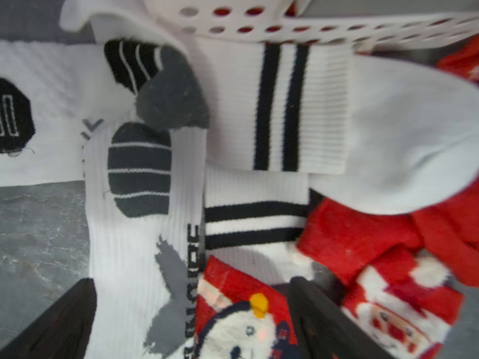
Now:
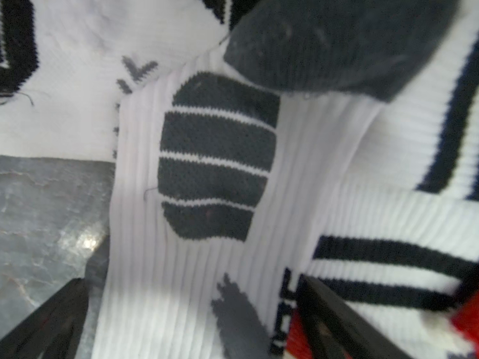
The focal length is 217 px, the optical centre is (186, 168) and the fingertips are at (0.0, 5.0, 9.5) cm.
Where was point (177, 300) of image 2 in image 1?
[134, 258]
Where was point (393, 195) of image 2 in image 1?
[249, 174]
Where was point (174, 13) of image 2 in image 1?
[108, 92]
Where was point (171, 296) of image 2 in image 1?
[129, 256]
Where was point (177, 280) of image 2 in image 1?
[131, 246]
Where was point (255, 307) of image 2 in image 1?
[178, 252]
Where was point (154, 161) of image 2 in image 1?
[106, 176]
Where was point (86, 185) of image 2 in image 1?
[70, 197]
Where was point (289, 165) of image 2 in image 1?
[180, 166]
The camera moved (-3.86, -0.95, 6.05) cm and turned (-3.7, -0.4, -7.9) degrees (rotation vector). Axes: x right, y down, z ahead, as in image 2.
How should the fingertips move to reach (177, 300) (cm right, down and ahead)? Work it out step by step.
Same point in image 1: (134, 258)
Lens distortion: small
With the camera's turn undone = (134, 258) rotated by (3.7, 0.4, 7.9) degrees = (126, 234)
Disparity in y = 234 - 300 = -66 px
Pixels from centre = 234 - 168 = 66 px
Depth = (focal length · move down - pixels from centre · move ahead) / disparity = (217 · (-0.95) - 66 · 6.05) / (-66) = (-206.15 - 399.3) / (-66) = -605.45 / (-66) = 9.2 cm
Right of the camera ≈ -0.4 cm
Down from the camera ≈ 5.2 cm
From the fingertips = (right, down, depth) - fingertips = (-0.4, 5.2, 9.2) - (0.0, 5.0, 9.5) = (-0.4, 0.2, -0.3) cm
Between the fingers? yes
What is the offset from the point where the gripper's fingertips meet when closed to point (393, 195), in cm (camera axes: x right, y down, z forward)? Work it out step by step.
Same point in image 1: (249, 174)
Lens distortion: small
With the camera's turn undone = (249, 174) rotated by (3.7, 0.4, 7.9) degrees = (250, 169)
Disparity in x = 250 - 393 = -143 px
Pixels from centre = 250 - 186 = 64 px
Depth = (focal length · move right - pixels from centre · move ahead) / disparity = (217 · (-3.86) - 64 · 6.05) / (-143) = (-837.62 - 387.2) / (-143) = -1224.82 / (-143) = 8.6 cm
Right of the camera = (x - centre x) · depth / focal length = (393 - 186) · 8.6 / 217 = 8.2 cm
Down from the camera = (y - centre y) · depth / focal length = (195 - 168) · 8.6 / 217 = 1.1 cm
From the fingertips = (right, down, depth) - fingertips = (8.2, 1.1, 8.6) - (0.0, 5.0, 9.5) = (8.2, -3.9, -0.9) cm
Between the fingers? no
